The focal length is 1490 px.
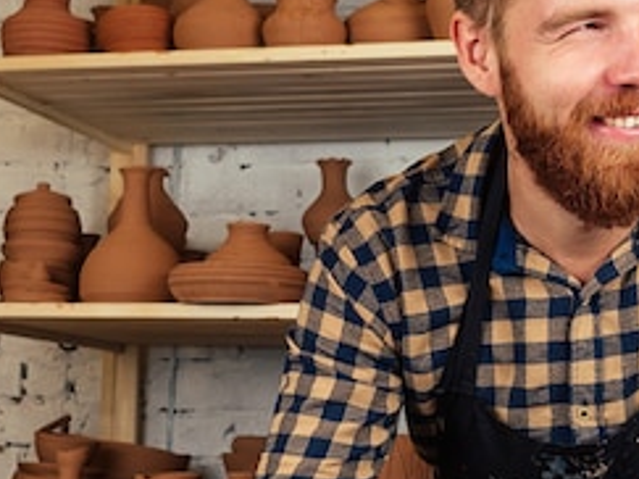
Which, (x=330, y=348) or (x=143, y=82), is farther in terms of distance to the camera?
(x=143, y=82)

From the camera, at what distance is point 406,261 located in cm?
216

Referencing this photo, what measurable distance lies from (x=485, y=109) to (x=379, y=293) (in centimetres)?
148

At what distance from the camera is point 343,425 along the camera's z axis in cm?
210

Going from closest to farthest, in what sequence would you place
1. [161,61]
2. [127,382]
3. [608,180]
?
1. [608,180]
2. [161,61]
3. [127,382]

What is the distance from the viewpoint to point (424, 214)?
7.23ft

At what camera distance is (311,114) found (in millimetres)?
3682

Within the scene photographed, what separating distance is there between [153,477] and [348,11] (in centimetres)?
136

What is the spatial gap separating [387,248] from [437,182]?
5.4 inches

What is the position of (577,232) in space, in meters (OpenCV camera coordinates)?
(0.36, -0.01, 2.06)

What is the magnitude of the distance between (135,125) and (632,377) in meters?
2.09

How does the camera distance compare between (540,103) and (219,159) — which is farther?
(219,159)

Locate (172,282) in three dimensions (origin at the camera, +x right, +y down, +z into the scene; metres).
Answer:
(-0.32, 0.10, 3.29)

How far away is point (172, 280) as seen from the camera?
3.29 m

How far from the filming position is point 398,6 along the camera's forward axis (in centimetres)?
327

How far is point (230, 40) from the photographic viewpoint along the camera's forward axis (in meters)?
3.35

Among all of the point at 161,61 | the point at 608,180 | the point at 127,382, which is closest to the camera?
the point at 608,180

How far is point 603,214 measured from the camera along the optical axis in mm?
1939

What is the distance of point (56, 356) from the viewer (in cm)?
405

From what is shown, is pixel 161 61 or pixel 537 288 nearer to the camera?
pixel 537 288

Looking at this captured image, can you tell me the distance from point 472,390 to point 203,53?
1.42m

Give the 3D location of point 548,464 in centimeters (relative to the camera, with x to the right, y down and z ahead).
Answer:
(32, 31, 205)

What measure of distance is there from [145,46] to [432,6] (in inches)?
26.0
